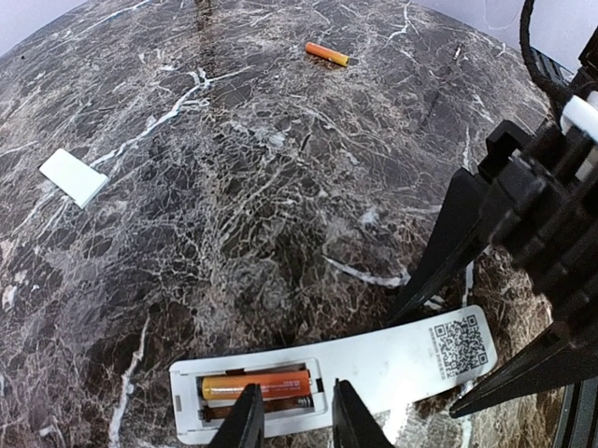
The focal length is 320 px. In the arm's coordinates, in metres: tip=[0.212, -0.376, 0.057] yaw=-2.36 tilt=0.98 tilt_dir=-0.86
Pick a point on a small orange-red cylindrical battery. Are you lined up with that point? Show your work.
Small orange-red cylindrical battery: at (281, 385)
Spot straight below the gripper: (292, 396)
Offset right in the image ~ -0.004 m
Offset up in the image ~ 0.006 m
Image right, in the arm's axes = (cos(yaw), sin(yaw)) = (cos(-2.36), sin(-2.36)) = (-0.710, -0.704)
Image up, in the arm's axes = (-sin(yaw), cos(yaw)) = (0.704, -0.710)
Move = offset right * image right + offset up * image up = -0.004 * (-0.710, -0.704) + 0.006 * (0.704, -0.710) = (0.007, -0.001) m
Goal = tip + move = (0.212, -0.376) + (0.007, -0.001) = (0.219, -0.377) m
Distance to move = sqrt(0.007**2 + (-0.001)**2) = 0.007 m
Lined up (within 0.02 m)? 0.007 < 0.02, so yes
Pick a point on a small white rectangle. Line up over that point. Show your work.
Small white rectangle: at (79, 181)
Spot straight below the gripper: (292, 396)
Offset right in the image ~ -0.137 m
Offset up in the image ~ 0.118 m
Image right, in the arm's axes = (cos(yaw), sin(yaw)) = (cos(-2.36), sin(-2.36)) = (-0.710, -0.704)
Image up, in the arm's axes = (-sin(yaw), cos(yaw)) = (0.704, -0.710)
Move = offset right * image right + offset up * image up = -0.137 * (-0.710, -0.704) + 0.118 * (0.704, -0.710) = (0.180, 0.013) m
Goal = tip + move = (0.212, -0.376) + (0.180, 0.013) = (0.392, -0.363) m
Distance to move = sqrt(0.180**2 + 0.013**2) = 0.180 m
Lined up already (within 0.02 m)? 0.180 >= 0.02, so no
